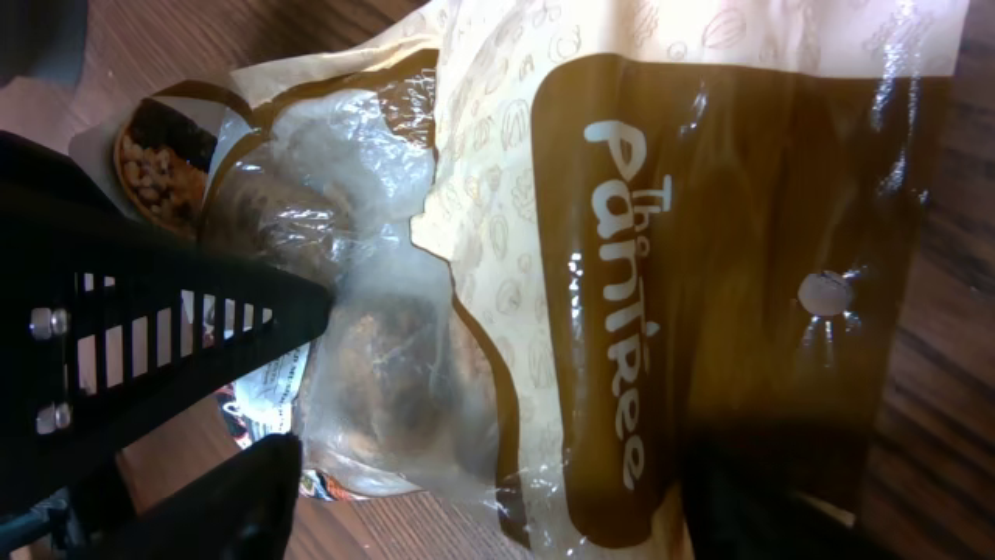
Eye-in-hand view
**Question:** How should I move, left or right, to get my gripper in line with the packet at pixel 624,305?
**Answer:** Right

